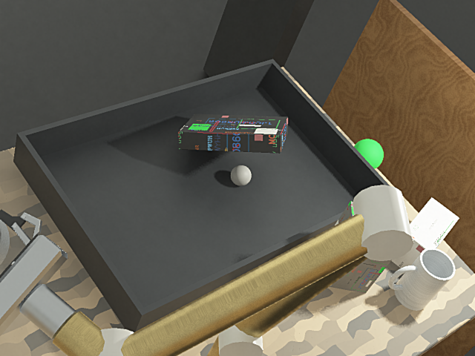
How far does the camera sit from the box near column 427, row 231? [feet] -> 4.8ft.
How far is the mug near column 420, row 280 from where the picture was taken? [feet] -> 4.5ft.
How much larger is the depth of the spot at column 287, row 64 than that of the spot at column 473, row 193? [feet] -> The spot at column 287, row 64 is 5.0ft farther back.
